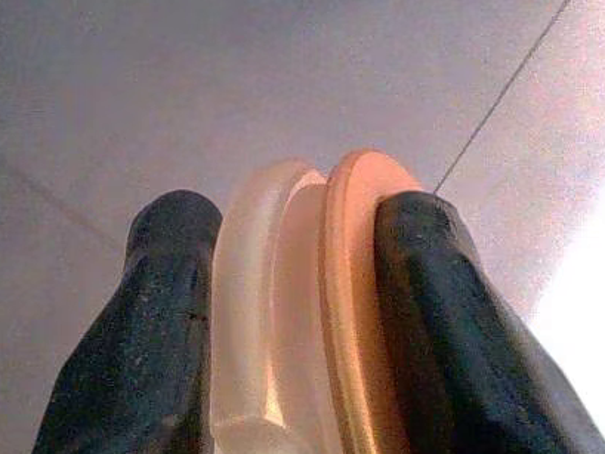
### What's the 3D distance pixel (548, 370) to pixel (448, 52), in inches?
Best guess: 25.3 in.

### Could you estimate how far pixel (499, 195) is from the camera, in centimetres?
Around 65.5 cm.

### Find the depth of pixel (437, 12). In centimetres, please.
Its depth is about 65.7 cm.

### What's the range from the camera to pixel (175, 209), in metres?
Its depth is about 0.092 m.

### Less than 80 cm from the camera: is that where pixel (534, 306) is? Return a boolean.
True

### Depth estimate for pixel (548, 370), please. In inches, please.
2.5 in or so.

